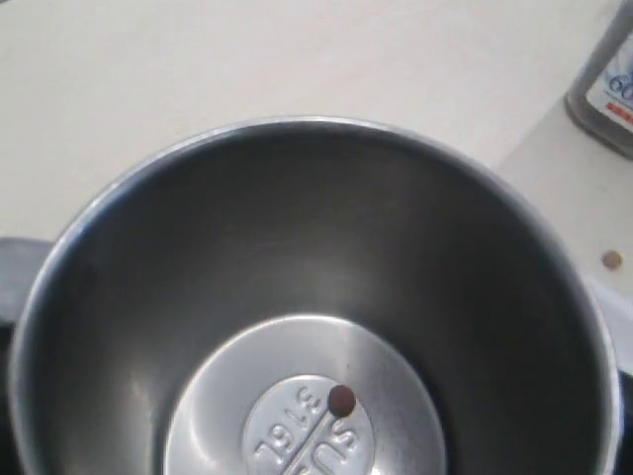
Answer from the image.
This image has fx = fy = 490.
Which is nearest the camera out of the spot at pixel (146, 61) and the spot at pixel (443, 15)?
The spot at pixel (146, 61).
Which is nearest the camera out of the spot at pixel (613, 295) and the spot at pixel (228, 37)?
The spot at pixel (613, 295).
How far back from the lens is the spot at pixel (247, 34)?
About 0.310 m.
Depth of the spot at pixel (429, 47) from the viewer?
About 0.314 m.
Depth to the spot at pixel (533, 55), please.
About 0.315 m.
